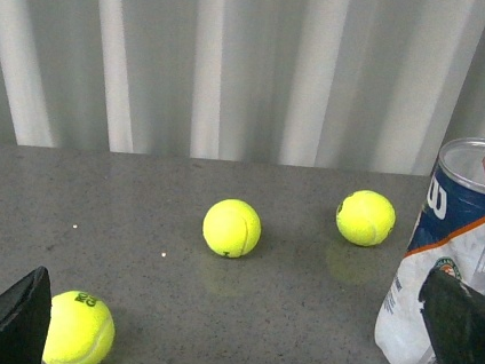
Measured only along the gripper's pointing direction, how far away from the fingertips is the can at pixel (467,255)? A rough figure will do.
Close to 7 in.

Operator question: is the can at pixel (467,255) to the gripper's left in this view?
nope

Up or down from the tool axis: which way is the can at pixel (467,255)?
The gripper should go down.

